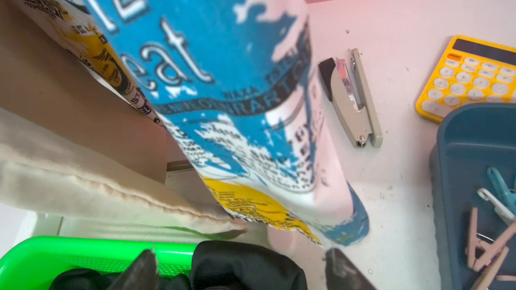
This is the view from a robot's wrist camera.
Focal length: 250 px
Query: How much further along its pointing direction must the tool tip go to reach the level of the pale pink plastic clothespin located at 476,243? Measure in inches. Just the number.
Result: 4.5
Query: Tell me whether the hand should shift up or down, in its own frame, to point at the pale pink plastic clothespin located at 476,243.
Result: down
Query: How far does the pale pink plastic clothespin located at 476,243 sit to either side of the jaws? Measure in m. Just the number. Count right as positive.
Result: +0.245
